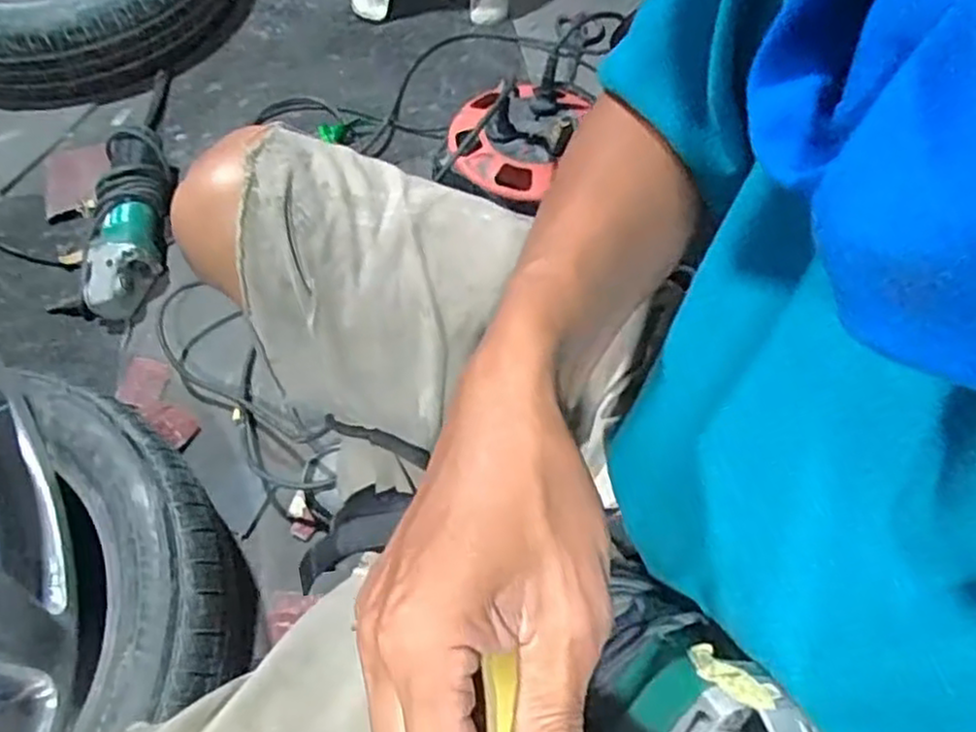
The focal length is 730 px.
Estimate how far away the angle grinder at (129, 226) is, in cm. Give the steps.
Endpoints: (143, 128), (116, 324)
Real size ≈ 25.4 cm
Apparent size = √((143 − 116)² + (324 − 128)²) = 198 px
Depth = focal length × real size / apparent size = 730 × 25.4 / 198 = 93.6 cm
